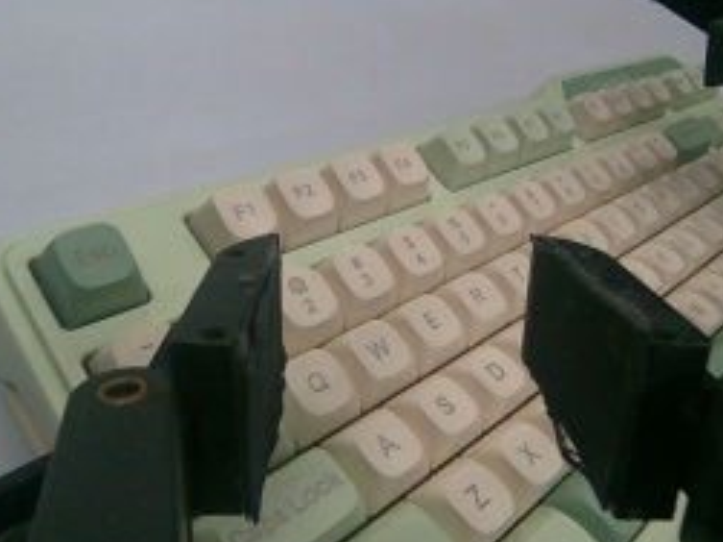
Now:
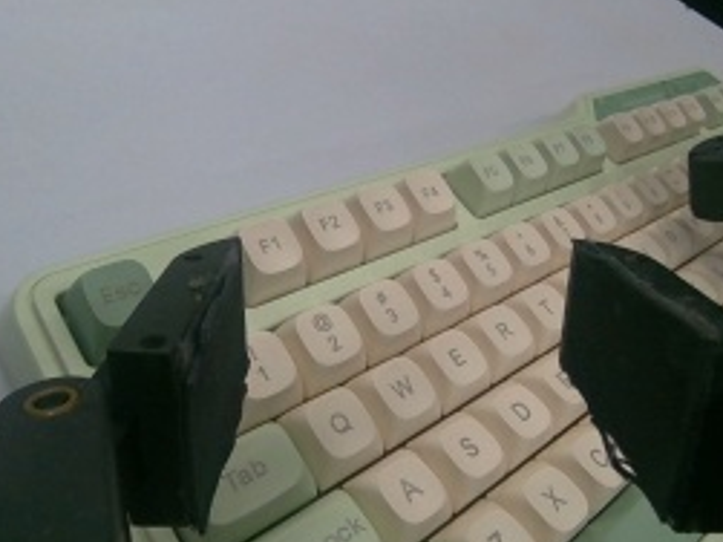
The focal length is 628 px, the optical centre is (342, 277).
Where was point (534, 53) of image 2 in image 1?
[504, 41]
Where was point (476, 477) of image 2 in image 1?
[453, 433]
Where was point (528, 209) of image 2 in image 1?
[500, 182]
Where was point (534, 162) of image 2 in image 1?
[505, 138]
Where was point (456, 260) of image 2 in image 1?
[430, 229]
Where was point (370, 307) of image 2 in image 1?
[345, 271]
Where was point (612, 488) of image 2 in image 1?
hidden
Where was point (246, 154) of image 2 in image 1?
[220, 134]
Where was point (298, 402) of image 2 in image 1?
hidden
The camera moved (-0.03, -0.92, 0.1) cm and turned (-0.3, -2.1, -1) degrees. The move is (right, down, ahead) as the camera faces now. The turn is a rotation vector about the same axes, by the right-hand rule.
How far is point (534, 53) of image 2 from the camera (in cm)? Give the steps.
Same point in image 1: (504, 41)
Lens distortion: small
Corrected for the turn = (504, 41) rotated by (0.3, 2.1, 1) degrees = (533, 38)
Parallax in y = 38 − 53 = -15 px
Pixels from centre = 38 − 277 = -239 px
Depth = (focal length × move down − pixels from centre × move ahead) / parallax = (628 × (-0.92) − (-239) × 0.1) / (-15) = (-577.76 − (-23.9)) / (-15) = -553.86 / (-15) = 36.9 cm
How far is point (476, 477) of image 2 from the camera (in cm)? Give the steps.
Same point in image 1: (453, 433)
Lens distortion: small
Corrected for the turn = (453, 433) rotated by (0.3, 2.1, 1) degrees = (474, 433)
Parallax in y = 433 − 477 = -44 px
Pixels from centre = 433 − 277 = 156 px
Depth = (focal length × move down − pixels from centre × move ahead) / parallax = (628 × (-0.92) − 156 × 0.1) / (-44) = (-577.76 − 15.6) / (-44) = -593.36 / (-44) = 13.5 cm
